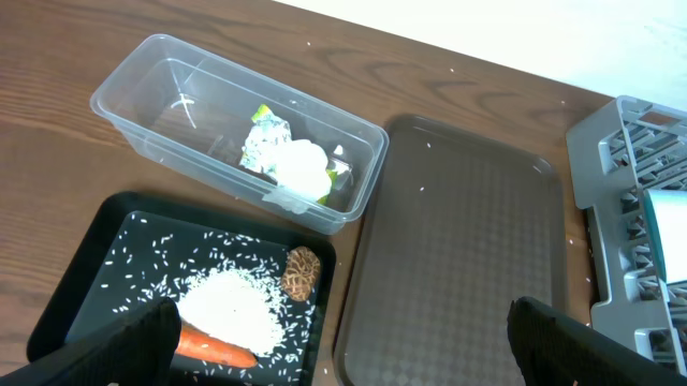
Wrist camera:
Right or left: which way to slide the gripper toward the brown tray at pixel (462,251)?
Right!
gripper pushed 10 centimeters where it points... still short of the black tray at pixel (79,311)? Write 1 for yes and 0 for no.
1
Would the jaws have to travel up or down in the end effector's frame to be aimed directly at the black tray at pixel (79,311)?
You'd move down.
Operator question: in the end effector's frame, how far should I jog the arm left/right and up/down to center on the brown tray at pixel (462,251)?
You'd move 16.3 centimeters right and 21.6 centimeters down.
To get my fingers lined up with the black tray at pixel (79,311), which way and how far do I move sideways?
It's 28.7 centimeters left.
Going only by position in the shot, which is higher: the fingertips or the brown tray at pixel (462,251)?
In the shot, the brown tray at pixel (462,251) appears higher than the fingertips.
